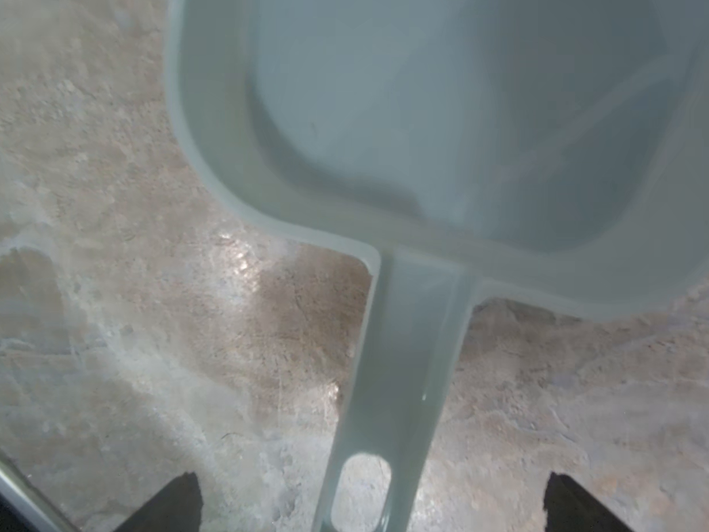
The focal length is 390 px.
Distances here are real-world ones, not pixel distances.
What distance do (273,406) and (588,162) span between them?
0.361 feet

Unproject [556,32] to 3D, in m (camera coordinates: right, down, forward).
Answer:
(0.049, -0.053, 0.092)

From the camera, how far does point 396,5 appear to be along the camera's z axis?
0.308 feet

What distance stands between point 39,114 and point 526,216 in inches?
5.16

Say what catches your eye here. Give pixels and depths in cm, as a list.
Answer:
- dustpan (496, 86): 9.6 cm

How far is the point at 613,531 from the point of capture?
0.219ft

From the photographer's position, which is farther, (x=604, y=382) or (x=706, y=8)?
(x=604, y=382)

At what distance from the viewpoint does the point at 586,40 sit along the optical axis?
0.303ft

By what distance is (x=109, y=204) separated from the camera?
0.360 feet

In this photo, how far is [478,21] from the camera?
9.3 cm

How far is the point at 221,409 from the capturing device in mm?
121

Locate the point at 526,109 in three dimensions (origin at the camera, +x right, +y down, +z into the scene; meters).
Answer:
(0.044, -0.037, 0.097)

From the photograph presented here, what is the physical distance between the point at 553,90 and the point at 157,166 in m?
0.104

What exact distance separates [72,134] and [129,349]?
58mm

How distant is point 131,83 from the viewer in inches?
4.04

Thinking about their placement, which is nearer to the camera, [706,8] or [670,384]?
[706,8]

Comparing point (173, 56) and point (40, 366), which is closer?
point (173, 56)

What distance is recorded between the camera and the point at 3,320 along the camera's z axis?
120mm
